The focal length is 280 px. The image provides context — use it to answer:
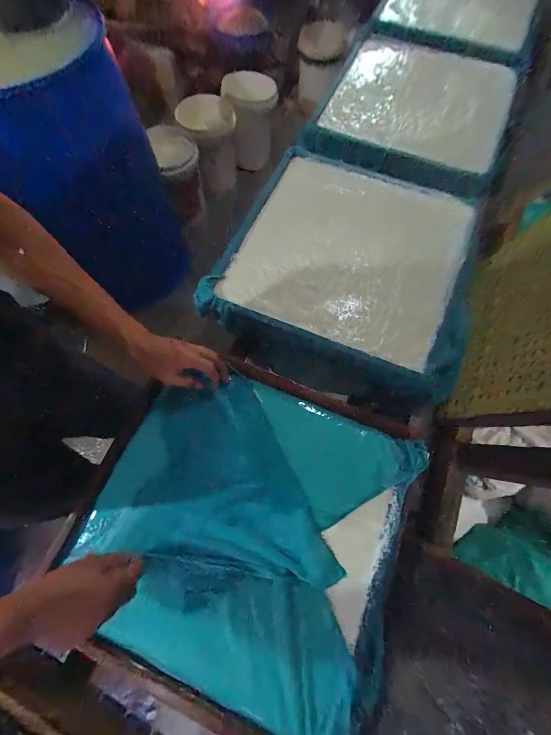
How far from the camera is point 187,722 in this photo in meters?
0.471

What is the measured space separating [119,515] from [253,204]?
0.700 m

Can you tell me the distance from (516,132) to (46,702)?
5.823 feet

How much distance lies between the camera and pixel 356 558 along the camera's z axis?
45.4 cm

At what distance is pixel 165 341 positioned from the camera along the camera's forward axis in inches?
19.48

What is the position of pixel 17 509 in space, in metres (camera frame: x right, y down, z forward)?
(-0.394, 0.217, 0.426)

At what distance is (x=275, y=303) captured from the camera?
0.596 metres

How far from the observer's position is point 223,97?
140.2 cm

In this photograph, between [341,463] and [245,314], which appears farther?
[245,314]

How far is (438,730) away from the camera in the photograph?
360 mm

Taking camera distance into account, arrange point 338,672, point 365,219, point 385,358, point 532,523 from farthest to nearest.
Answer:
1. point 532,523
2. point 365,219
3. point 385,358
4. point 338,672

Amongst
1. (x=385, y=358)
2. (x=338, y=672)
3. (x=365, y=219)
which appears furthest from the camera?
(x=365, y=219)

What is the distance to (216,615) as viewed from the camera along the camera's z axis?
42.8cm

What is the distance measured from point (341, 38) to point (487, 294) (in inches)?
63.19

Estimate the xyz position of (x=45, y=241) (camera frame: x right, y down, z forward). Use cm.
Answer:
(-31.5, -17.3, 38.1)

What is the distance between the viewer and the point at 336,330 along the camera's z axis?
588 millimetres

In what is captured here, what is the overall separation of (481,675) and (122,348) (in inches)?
27.50

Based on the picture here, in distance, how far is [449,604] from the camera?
0.415 metres

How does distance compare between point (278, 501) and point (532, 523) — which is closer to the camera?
point (278, 501)

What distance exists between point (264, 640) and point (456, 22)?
1654mm

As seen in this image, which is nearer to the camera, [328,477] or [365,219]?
[328,477]

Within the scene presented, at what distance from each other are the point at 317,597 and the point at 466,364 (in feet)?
1.591

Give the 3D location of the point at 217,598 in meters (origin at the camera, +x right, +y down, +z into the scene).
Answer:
(-0.090, 0.362, 0.436)
